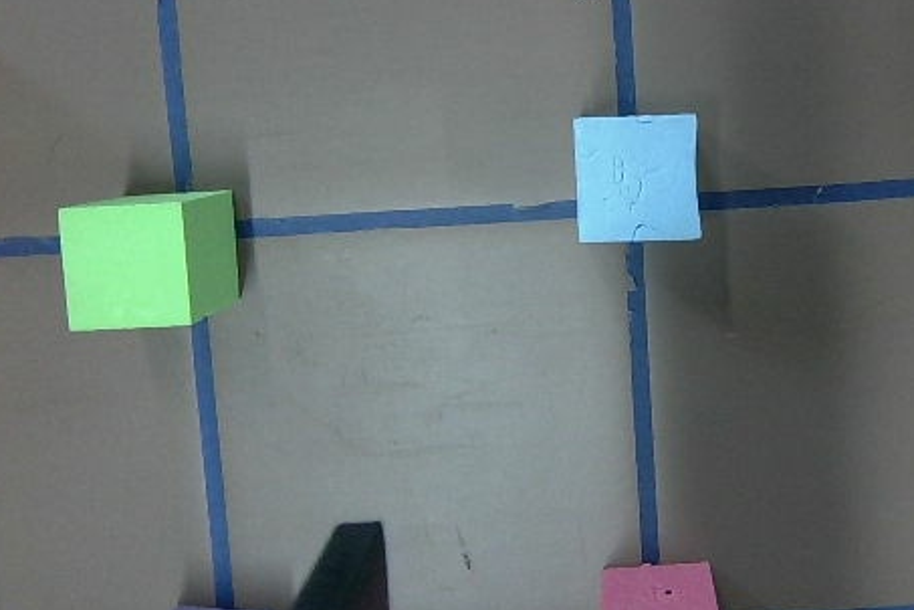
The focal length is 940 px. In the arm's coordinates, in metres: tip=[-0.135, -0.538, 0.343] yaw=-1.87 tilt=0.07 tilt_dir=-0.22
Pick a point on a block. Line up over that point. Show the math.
Block: at (150, 259)
Where the gripper would land: (625, 280)
Offset right in the picture ≈ -0.228 m
Offset up in the picture ≈ 0.022 m
Picture right, in the arm's axes = (cos(yaw), sin(yaw)) = (cos(-1.87), sin(-1.87)) = (-0.295, -0.956)
Picture up, in the arm's axes = (-sin(yaw), cos(yaw)) = (0.956, -0.295)
Move = offset right × picture right + offset up × picture up = -0.228 × (-0.295, -0.956) + 0.022 × (0.956, -0.295) = (0.088, 0.211) m
New position = tip + move = (-0.135, -0.538) + (0.088, 0.211) = (-0.047, -0.327) m
Length of the move = √(0.088² + 0.211²) = 0.229 m
Lined up to begin with (within 0.02 m)? 0.229 ≥ 0.02, so no
